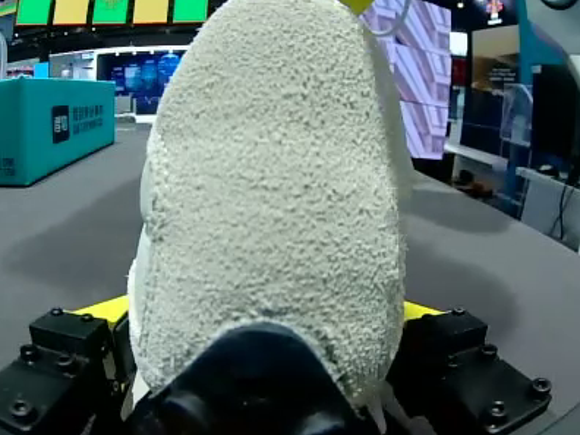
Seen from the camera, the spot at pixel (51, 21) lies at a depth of 346 cm.
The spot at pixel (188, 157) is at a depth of 6 cm.
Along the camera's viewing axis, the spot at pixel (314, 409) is 5 cm out.
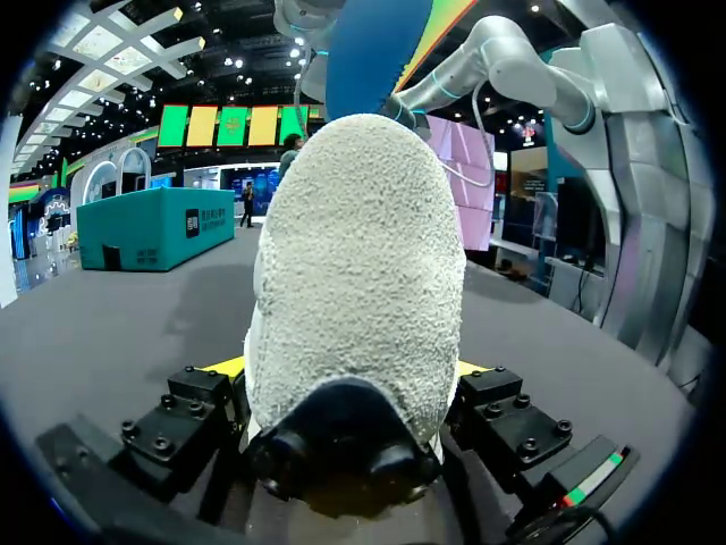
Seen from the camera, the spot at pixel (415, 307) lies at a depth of 6 cm.
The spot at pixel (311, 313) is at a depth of 6 cm.
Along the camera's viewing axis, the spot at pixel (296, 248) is 6 cm out.
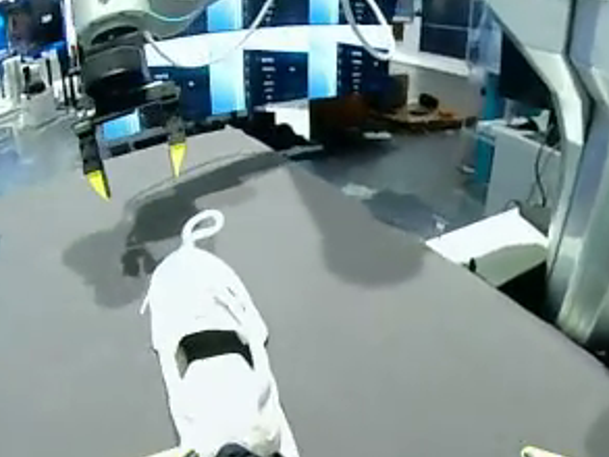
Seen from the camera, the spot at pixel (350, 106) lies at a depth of 357 cm.
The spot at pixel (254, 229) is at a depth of 64 cm.
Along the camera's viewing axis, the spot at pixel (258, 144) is 101 cm out.
